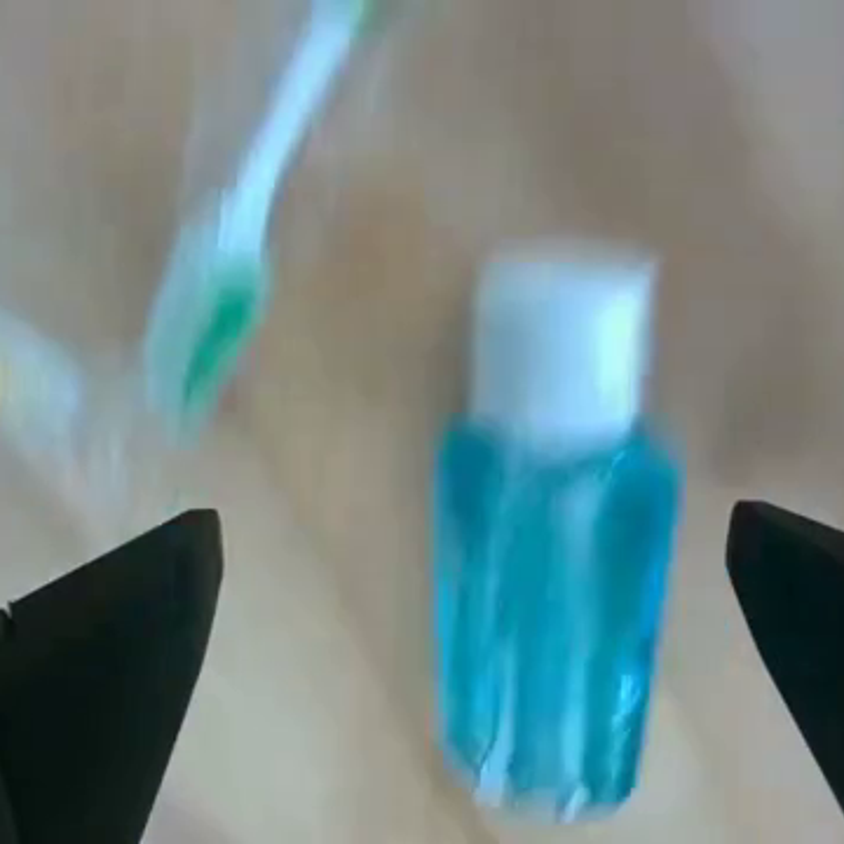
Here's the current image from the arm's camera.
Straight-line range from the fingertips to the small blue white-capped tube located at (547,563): 1.2 centimetres.
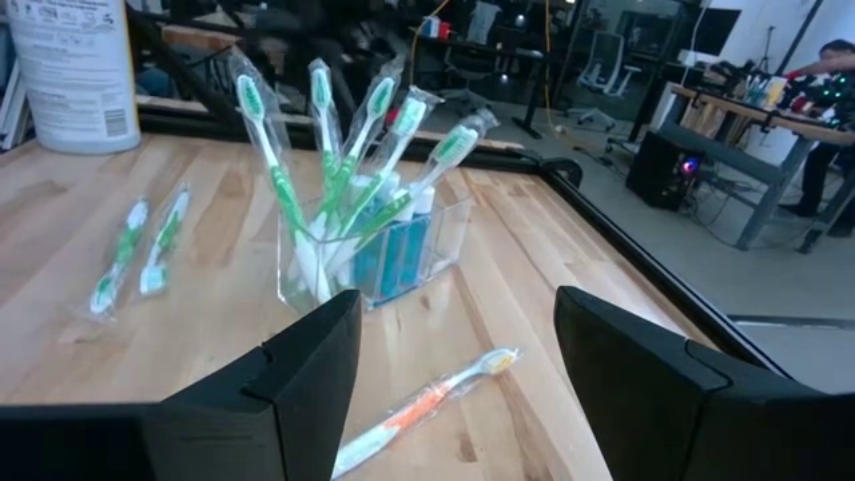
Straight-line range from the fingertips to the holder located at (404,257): 25.2 centimetres.
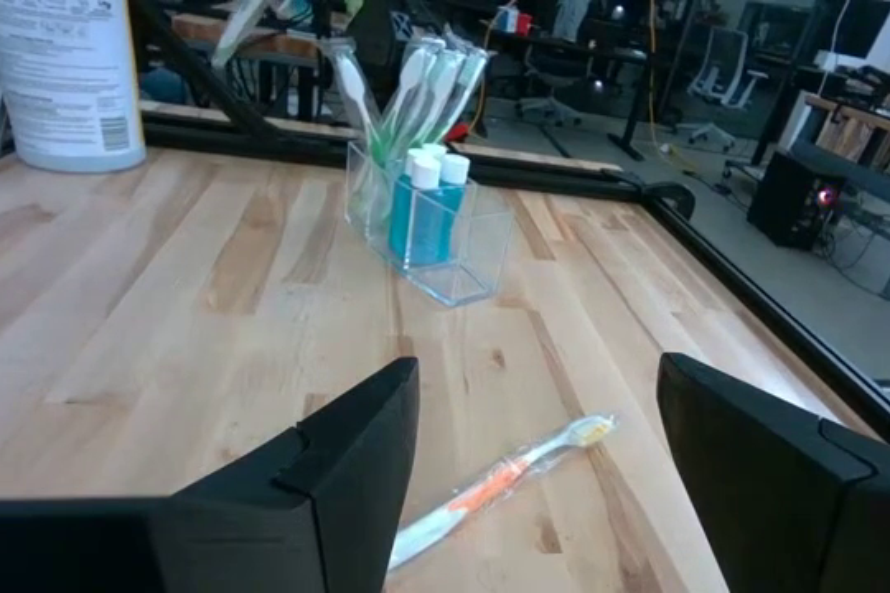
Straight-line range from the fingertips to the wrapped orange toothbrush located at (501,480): 19.4 centimetres.
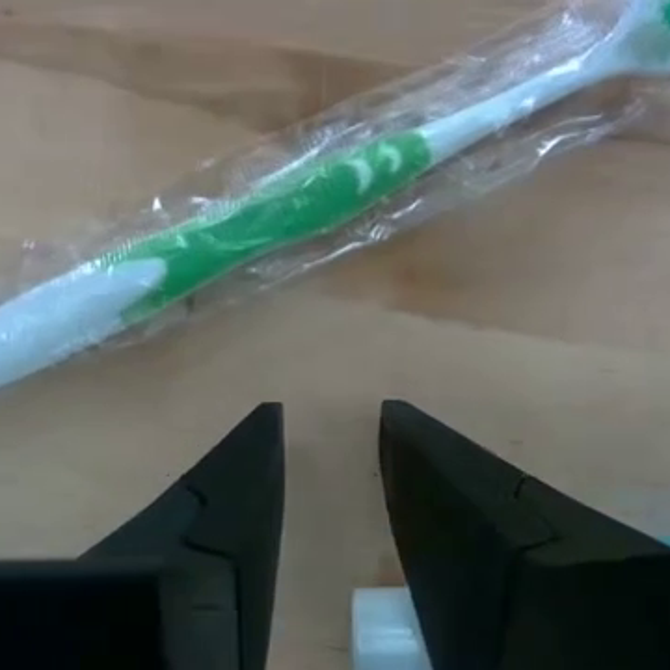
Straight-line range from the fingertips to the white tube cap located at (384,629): 3.7 centimetres.
